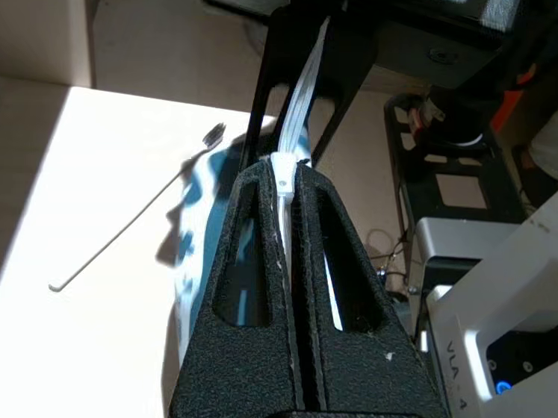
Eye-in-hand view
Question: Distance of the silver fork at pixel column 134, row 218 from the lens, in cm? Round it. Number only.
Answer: 33

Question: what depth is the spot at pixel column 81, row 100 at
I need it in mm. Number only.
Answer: 381

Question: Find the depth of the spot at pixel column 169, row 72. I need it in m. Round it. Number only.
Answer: 1.56

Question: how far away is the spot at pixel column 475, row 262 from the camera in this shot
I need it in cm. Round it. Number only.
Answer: 55

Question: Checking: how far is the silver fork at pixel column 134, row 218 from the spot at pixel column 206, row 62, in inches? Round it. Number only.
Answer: 55

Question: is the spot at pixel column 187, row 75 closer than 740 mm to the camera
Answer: No.

